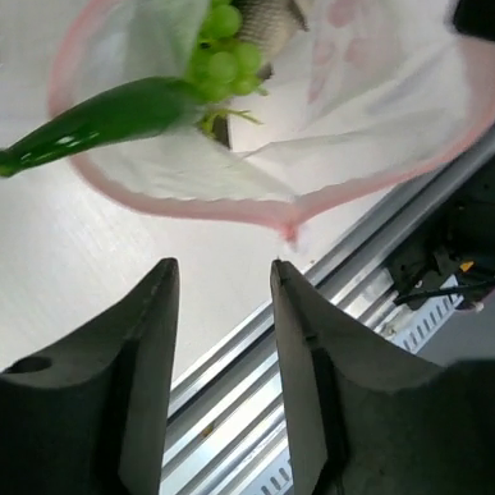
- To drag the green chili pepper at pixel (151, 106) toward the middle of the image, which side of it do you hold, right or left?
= right
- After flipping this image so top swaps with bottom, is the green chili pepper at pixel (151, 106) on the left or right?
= left
